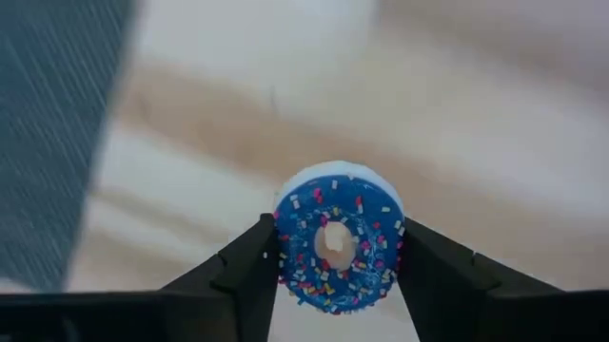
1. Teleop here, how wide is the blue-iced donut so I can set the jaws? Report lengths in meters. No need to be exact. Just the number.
0.04
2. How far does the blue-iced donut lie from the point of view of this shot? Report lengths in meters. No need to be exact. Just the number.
0.09
